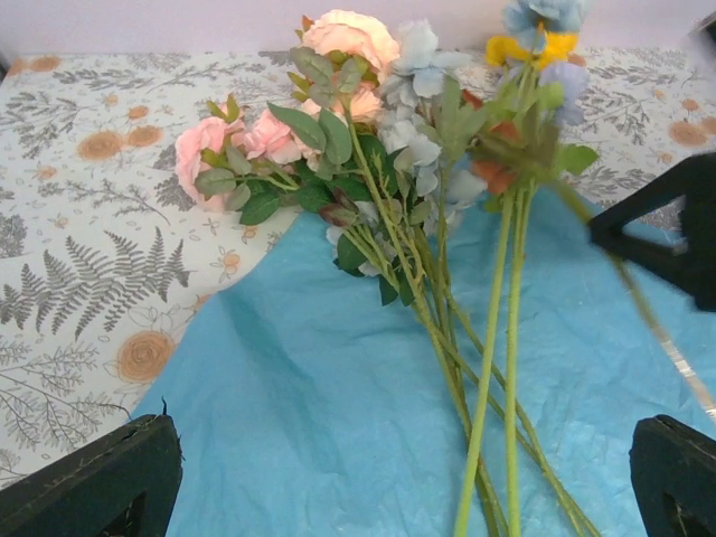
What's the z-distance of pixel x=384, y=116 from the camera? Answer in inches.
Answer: It's about 15.3 in away.
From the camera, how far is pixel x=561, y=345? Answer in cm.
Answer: Close to 36.3 cm.
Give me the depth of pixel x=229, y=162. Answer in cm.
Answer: Pixel x=229, y=162 sits about 41.3 cm away.
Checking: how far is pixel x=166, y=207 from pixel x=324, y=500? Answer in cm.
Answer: Roughly 28.6 cm in a straight line.
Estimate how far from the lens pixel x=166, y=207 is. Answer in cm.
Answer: It's about 44.5 cm away.
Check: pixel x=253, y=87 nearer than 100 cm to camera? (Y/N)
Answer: Y.
